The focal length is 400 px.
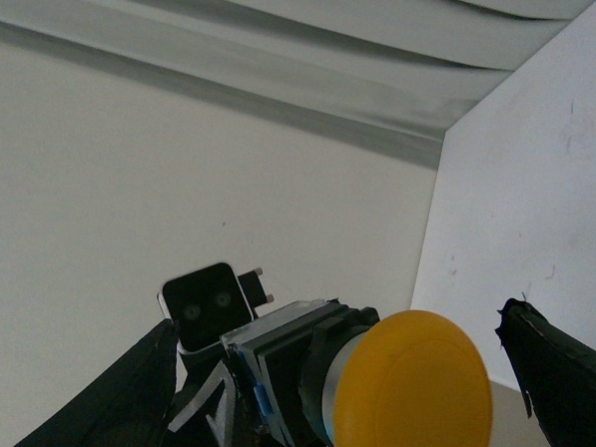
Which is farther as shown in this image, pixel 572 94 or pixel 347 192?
pixel 347 192

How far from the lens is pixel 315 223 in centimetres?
81.7

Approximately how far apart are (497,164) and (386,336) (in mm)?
630

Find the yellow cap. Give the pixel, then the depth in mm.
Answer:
(416, 396), 72 mm

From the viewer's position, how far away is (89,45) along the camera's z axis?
0.711 metres

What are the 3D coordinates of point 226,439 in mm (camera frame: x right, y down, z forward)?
(-25, 74, 133)

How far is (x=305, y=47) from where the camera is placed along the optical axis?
619 mm

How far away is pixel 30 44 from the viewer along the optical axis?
0.778m

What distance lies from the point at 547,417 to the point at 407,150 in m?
0.816

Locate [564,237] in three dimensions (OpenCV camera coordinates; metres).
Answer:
(0.296, 0.016, 0.443)

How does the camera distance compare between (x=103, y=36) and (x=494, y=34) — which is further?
(x=103, y=36)

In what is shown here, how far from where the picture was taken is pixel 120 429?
0.236 feet

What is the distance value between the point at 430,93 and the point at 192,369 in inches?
26.43

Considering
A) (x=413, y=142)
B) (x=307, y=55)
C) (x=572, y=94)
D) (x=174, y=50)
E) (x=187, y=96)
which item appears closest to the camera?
(x=572, y=94)

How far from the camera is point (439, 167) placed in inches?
33.75

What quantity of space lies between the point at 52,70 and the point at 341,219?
2.132 feet

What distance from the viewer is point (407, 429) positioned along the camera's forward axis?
7.1 cm

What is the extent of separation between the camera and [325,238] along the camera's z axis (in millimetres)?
816
